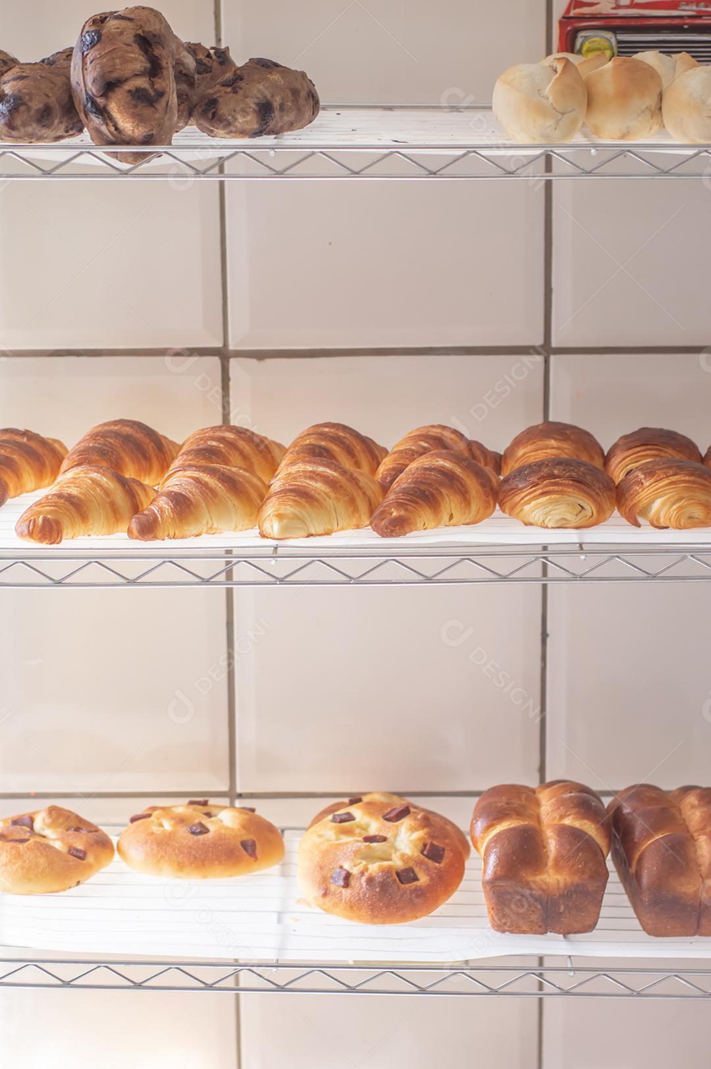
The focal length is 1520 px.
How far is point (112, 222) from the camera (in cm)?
116.7
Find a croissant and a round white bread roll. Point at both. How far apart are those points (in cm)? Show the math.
Croissant: at (83, 505), depth ≈ 102.0 cm
Round white bread roll: at (541, 102), depth ≈ 98.0 cm
Difference in the image plane ≈ 40.0 cm
Depth difference = 102.0 − 98.0 = 4.0 cm
Straight-line distance = √(difference in the image plane² + depth difference²) = √(40.0² + 4.0²) = 40.2 cm
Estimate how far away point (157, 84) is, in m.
0.938
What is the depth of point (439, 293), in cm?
117.1
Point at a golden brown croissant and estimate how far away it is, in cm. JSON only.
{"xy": [201, 503], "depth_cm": 102.2}
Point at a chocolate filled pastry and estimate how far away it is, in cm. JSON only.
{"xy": [380, 860], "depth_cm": 108.4}
